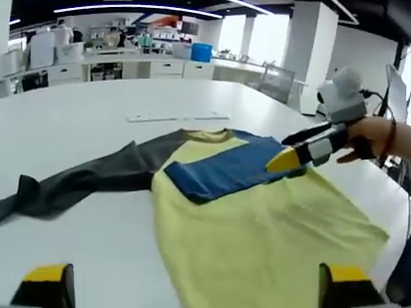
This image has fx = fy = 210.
Question: What depth does the camera see the blue panel near 220,165 at? Answer in centimetres. Use a full sentence.
Answer: From the lens, the blue panel near 220,165 is about 36.7 cm away.

Question: What is the depth value of point 198,164? Answer in centimetres. Tell me briefly.
Answer: In camera coordinates, point 198,164 has a depth of 36.0 cm.

Question: The thin pale strip near 164,114: more than 40 cm from the lens or not?
Answer: Yes.

Question: Point 273,33 — depth? Answer in centimetres. Tell me briefly.
Answer: Point 273,33 has a depth from the camera of 466.6 cm.

Question: Measured from the camera, is point 365,169 farther than point 253,91?
Answer: No.

Question: How far is it from the blue panel near 220,165 over to the thin pale strip near 164,114? Answer in centimetres. Use a full sentence.
Answer: The straight-line distance between the blue panel near 220,165 and the thin pale strip near 164,114 is 29.1 cm.

